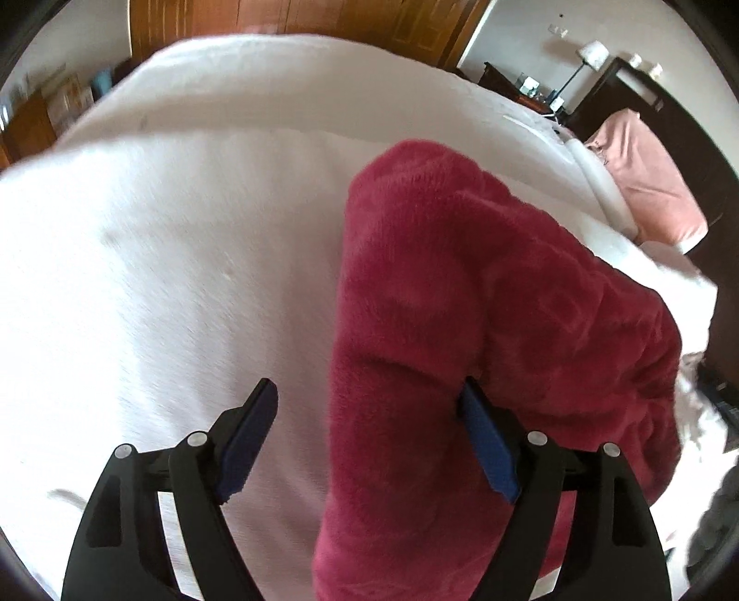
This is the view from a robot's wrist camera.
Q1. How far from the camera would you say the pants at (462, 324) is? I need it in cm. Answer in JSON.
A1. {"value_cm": 11.3}

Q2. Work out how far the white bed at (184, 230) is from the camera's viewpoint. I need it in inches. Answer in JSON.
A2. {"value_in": 6.8}

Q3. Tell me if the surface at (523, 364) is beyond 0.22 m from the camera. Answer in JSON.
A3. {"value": false}

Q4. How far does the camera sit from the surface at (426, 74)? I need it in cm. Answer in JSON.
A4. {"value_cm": 78.1}

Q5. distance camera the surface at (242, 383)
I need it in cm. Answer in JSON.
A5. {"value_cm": 15.8}

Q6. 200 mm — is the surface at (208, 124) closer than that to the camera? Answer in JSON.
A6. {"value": false}

